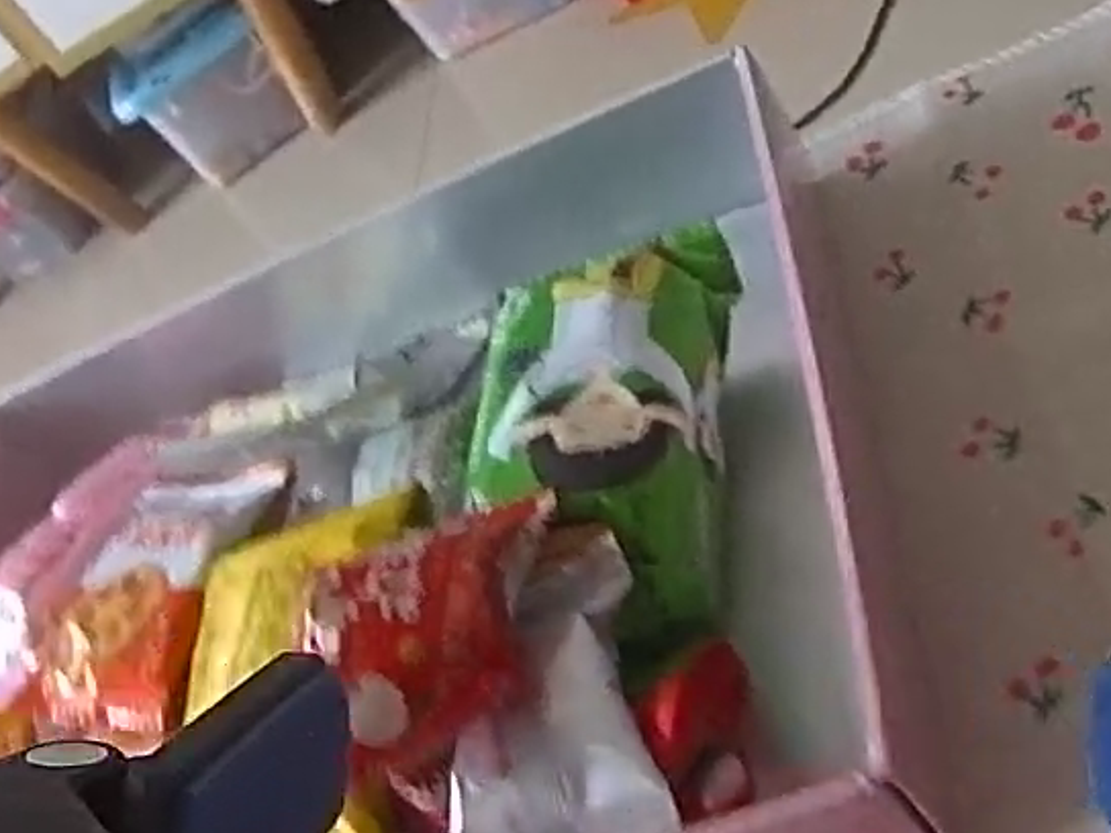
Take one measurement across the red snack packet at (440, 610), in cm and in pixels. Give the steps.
Real size ≈ 3.2 cm
Edges: (415, 536), (476, 718)
Apparent size = √((476 - 415)² + (718 - 536)²) = 192 px
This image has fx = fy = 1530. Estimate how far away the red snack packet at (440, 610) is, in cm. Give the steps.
Depth = focal length · real size / apparent size = 1530 · 3.2 / 192 = 25.5 cm
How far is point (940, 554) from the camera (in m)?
0.291
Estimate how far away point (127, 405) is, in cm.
40.6
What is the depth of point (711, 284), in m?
0.332
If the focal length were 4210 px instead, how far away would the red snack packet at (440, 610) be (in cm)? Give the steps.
Depth = focal length · real size / apparent size = 4210 · 3.2 / 192 = 70.2 cm
